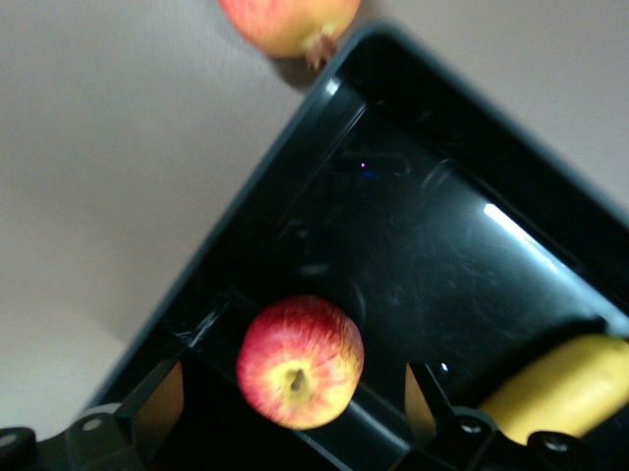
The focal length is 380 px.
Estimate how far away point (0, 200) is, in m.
0.286
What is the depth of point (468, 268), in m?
0.244
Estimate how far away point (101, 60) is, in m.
0.253
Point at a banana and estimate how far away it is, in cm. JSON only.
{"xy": [565, 387], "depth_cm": 21.5}
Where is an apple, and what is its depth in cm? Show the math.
Position in the image: (299, 361)
Endpoints: (271, 420), (330, 302)
Apparent size = √((330 - 271)² + (420 - 302)²) = 132 px
Real size ≈ 7.4 cm
Distance = focal length × real size / apparent size = 380 × 7.4 / 132 = 21.3 cm
